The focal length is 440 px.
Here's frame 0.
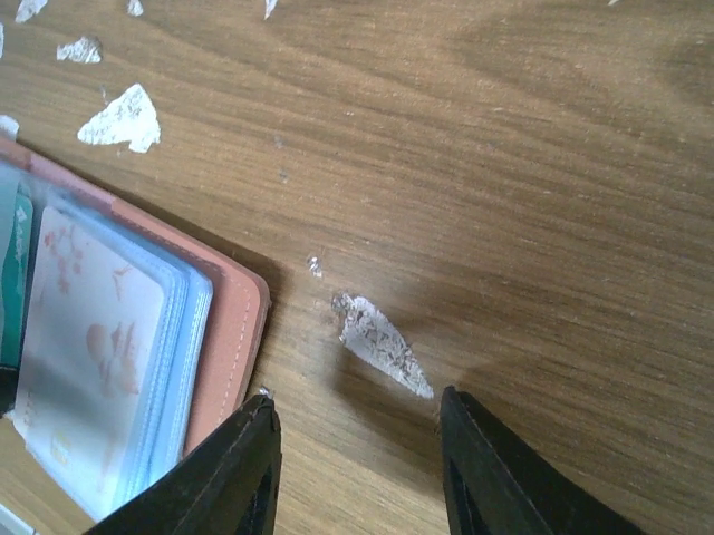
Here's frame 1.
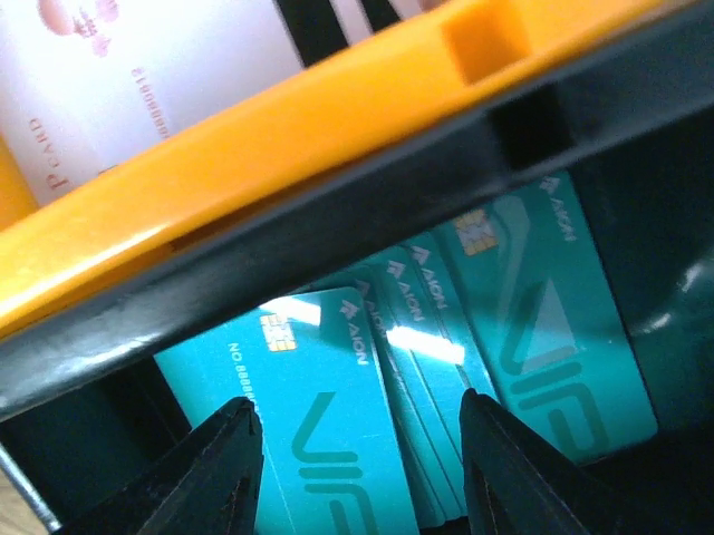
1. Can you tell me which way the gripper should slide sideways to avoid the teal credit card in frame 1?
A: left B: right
A
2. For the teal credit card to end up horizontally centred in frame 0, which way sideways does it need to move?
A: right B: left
A
